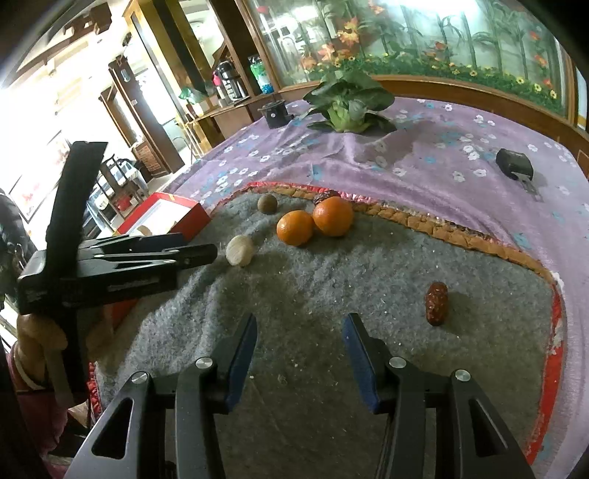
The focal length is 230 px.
<question>Tell me the distance from the camera to the brown round fruit at (x=267, y=203). Report lengths in centimeters. No need to be exact.</question>
<answer>23cm.</answer>
<question>Check whether the camera can see a leafy green vegetable. Answer yes or no.</question>
<answer>Yes.</answer>
